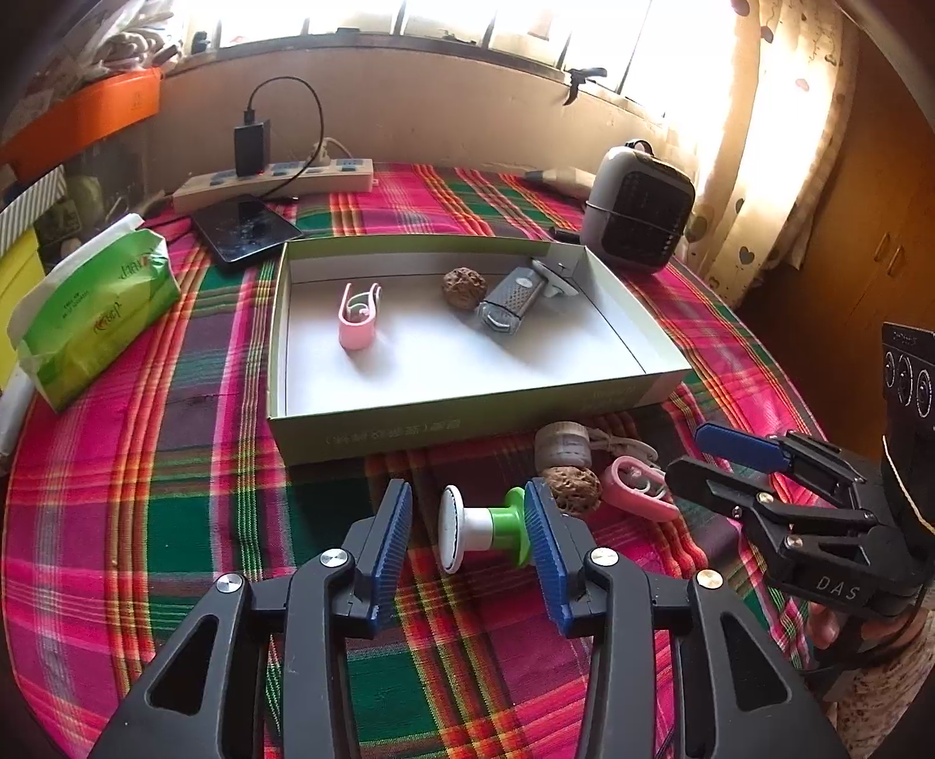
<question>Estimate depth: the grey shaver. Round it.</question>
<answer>22 cm or so.</answer>
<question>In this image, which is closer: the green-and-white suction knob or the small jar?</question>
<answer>The closer one is the green-and-white suction knob.</answer>
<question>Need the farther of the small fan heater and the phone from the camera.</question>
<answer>It's the small fan heater.</answer>
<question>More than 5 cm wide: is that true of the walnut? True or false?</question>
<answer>false</answer>
